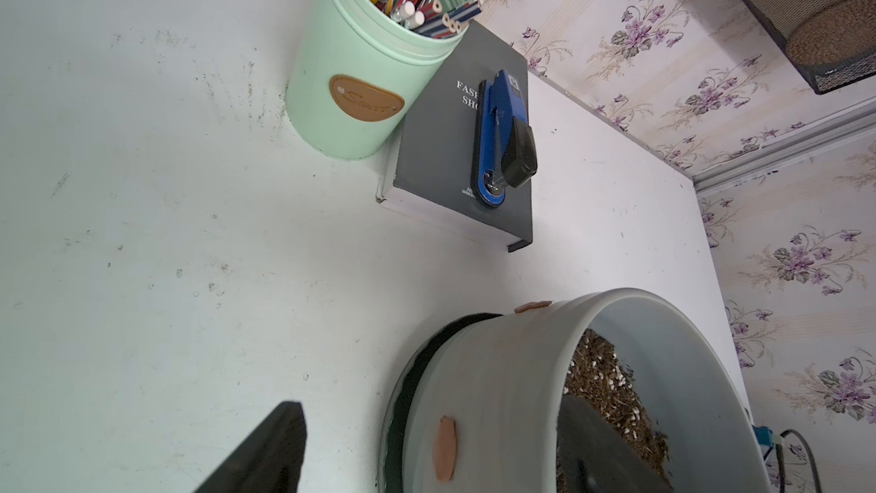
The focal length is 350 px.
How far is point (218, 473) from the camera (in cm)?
6.8
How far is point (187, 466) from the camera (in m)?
0.216
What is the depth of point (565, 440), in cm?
9.5
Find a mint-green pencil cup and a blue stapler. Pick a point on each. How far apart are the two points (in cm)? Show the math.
Mint-green pencil cup: pixel (365, 63), depth ≈ 23.8 cm
Blue stapler: pixel (505, 159), depth ≈ 33.9 cm
Gap across the image ≈ 12.3 cm
Depth gap = 33.9 - 23.8 = 10.1 cm
Distance = √(gap across the image² + depth gap²) = √(12.3² + 10.1²) = 15.9 cm
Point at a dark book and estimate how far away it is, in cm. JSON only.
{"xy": [425, 185], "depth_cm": 33.0}
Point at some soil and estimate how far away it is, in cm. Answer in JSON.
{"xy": [598, 379], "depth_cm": 27.6}
